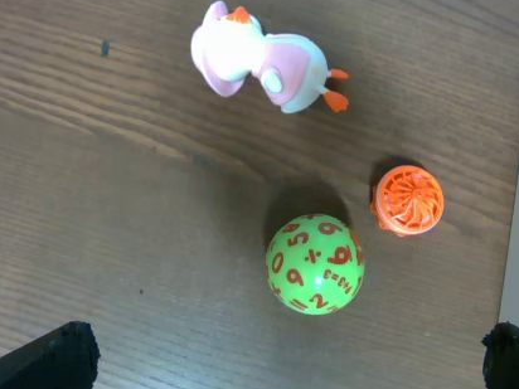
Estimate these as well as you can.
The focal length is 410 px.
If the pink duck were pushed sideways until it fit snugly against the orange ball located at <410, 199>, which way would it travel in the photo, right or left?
right
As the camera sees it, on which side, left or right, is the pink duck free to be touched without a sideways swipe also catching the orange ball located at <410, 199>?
left
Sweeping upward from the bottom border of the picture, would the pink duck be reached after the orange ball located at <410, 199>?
yes
